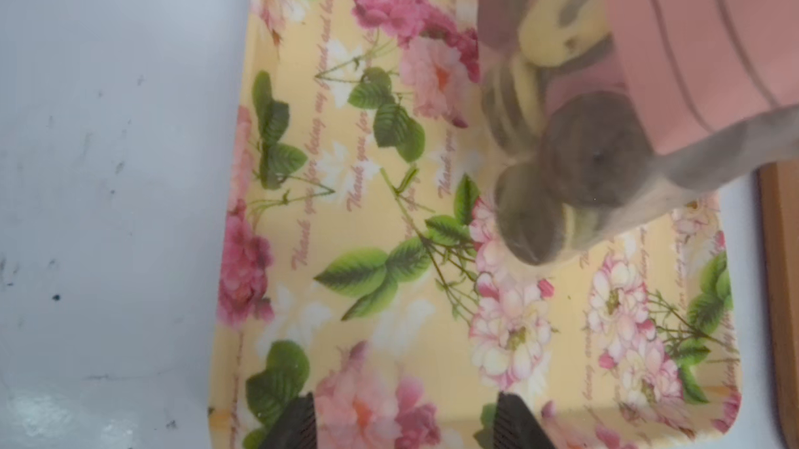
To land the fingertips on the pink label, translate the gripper 2.7 inches to the right, 2.9 inches up and 1.3 inches forward.
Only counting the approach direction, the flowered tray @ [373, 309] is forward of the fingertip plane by 2.1 inches.
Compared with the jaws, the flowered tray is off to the left.
